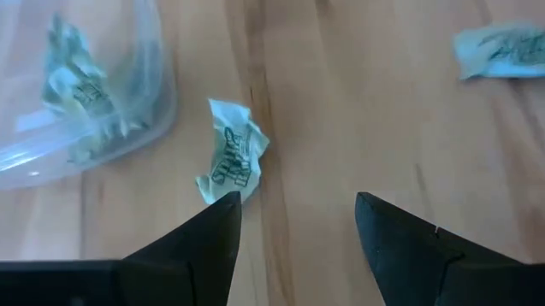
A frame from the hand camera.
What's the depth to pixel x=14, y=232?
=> 0.153 meters.
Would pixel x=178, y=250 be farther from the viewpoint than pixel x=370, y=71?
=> No.
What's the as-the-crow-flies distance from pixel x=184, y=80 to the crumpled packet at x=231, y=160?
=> 0.063 meters.
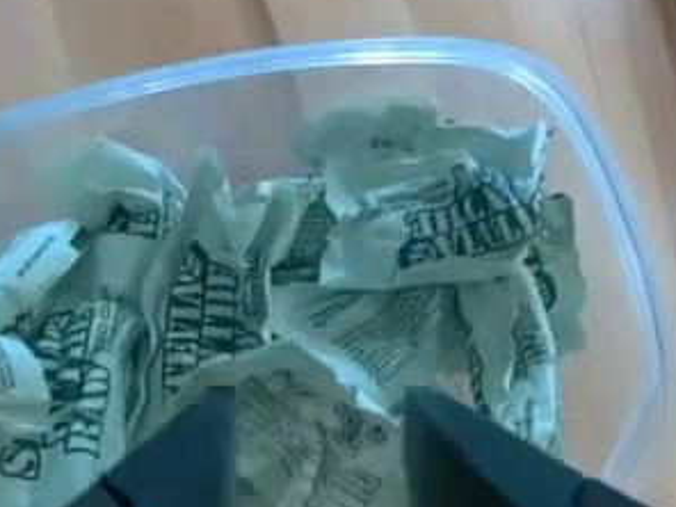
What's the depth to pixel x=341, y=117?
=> 0.140 meters.
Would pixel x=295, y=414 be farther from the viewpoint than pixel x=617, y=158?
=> No.
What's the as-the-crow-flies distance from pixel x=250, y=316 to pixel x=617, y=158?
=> 0.127 meters.
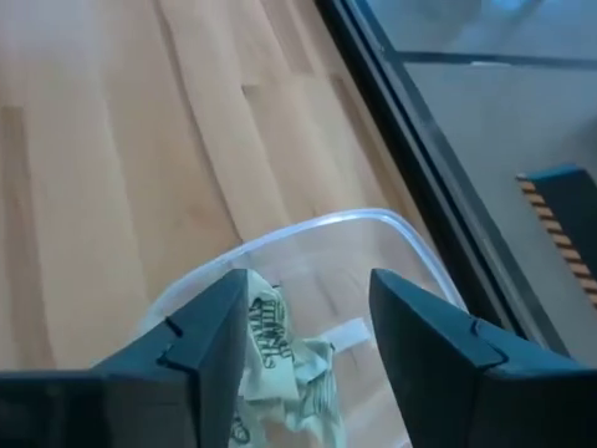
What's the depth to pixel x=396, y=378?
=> 0.091 meters.
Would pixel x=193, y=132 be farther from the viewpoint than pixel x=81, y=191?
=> Yes.
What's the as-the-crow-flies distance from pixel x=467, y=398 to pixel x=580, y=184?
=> 2.197 meters.
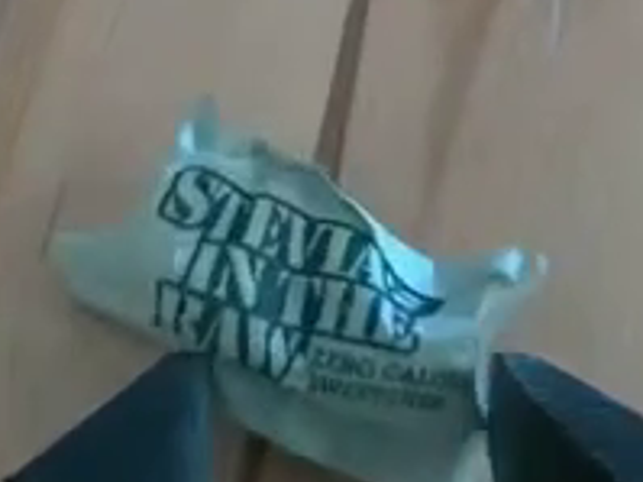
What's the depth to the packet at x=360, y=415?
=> 0.107 meters.
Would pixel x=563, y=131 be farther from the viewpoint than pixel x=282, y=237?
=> Yes.
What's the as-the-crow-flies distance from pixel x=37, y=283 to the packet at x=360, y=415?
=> 0.038 meters.
